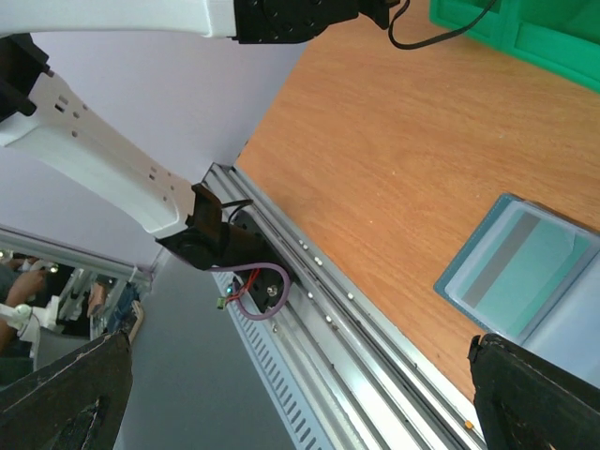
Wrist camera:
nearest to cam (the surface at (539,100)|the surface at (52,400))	The surface at (52,400).
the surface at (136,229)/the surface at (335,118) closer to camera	The surface at (335,118).
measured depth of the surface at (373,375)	352 mm.
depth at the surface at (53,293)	1353 mm.
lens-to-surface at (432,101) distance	412 mm.
